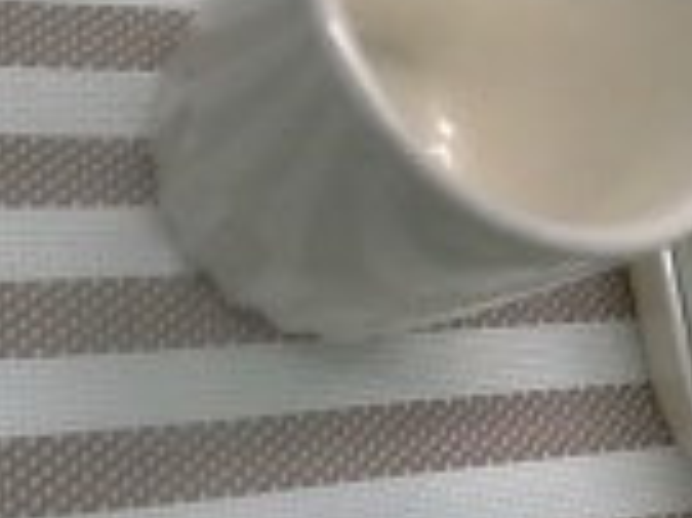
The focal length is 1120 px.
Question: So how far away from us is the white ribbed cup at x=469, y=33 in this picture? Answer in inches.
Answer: About 7.0 in from the camera.

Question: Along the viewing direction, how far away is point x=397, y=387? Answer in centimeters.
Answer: 18.2 cm from the camera.

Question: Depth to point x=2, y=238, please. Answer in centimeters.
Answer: Roughly 16.0 cm.

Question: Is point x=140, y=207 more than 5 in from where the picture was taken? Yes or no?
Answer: yes

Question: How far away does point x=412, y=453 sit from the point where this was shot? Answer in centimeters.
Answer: Somewhere near 18.1 cm.

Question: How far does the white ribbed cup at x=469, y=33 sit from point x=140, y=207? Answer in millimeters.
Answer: About 58 mm apart.

